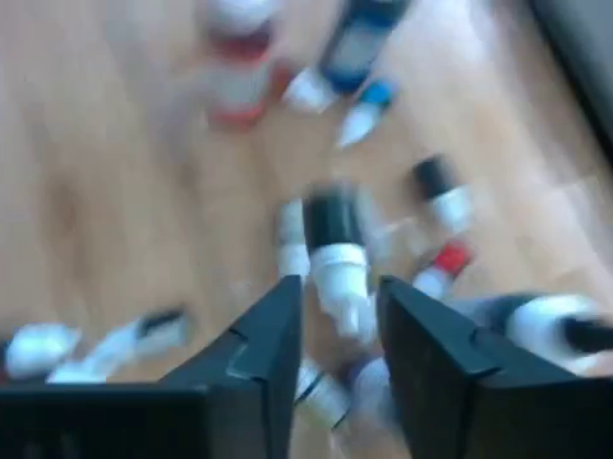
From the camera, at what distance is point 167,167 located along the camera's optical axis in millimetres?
238

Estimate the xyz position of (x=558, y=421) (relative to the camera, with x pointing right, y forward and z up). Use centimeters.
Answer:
(2.5, 4.0, -1.9)

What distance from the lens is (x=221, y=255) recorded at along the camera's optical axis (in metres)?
0.232

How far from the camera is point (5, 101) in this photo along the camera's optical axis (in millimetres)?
229

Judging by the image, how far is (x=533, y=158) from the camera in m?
0.287

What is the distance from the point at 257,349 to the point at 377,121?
0.226 m

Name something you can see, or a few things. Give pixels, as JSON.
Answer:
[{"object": "white cap", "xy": [340, 270]}]

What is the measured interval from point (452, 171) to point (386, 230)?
0.064m

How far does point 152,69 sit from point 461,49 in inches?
8.35

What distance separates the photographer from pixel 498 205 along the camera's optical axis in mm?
273

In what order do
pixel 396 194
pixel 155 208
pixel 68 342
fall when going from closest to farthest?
pixel 68 342 < pixel 155 208 < pixel 396 194

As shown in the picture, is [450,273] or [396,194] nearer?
[450,273]

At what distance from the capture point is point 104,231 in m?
0.223

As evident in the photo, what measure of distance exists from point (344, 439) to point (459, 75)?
0.811 feet

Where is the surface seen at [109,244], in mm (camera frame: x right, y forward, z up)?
(-105, 222, -8)

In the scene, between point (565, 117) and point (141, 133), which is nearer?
point (141, 133)

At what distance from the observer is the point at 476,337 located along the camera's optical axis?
0.231 ft

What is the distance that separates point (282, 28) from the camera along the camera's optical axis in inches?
10.74
